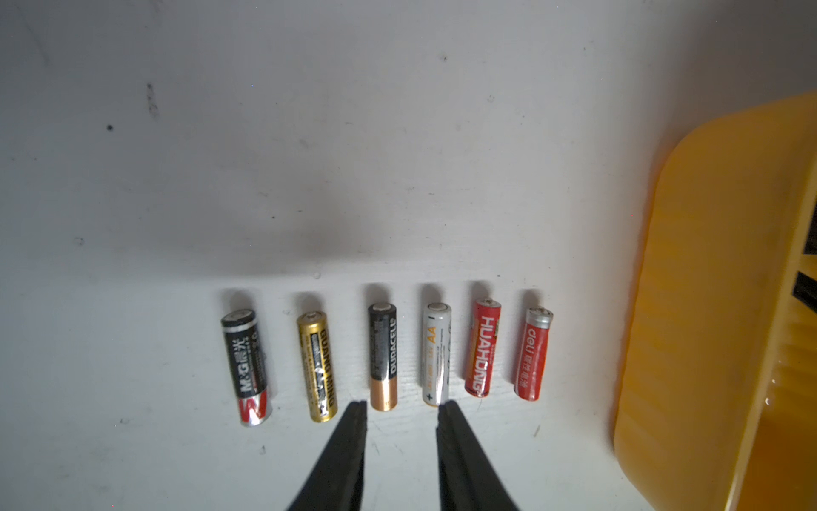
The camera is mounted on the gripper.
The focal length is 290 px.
### what is distance of the gold battery seen at 313,332 to the camera
I need it in centimeters. Tell me briefly.
Roughly 12.7 cm from the viewpoint.

### lateral delta fingertips to the red battery seen at 486,307
I need it in centimeters. Tell me briefly.
4.1 cm to the right, approximately.

### Do we move right or left to line up with the yellow plastic box seen at 716,435? Tell me briefly.
Right!

### Relative to the hand, does the gold battery seen at 313,332 fall on the left or right? Tell me briefly.
Left, I think.

### Based on the wrist camera, what up or down move of the end effector aligns it with the yellow plastic box seen at 716,435, in centimeters? Answer in a sentence.
It's 3.9 cm down.

### Is the red battery seen at 486,307 still farther away than 10 cm along the line the tool tip is pointing? Answer yes or no.
no

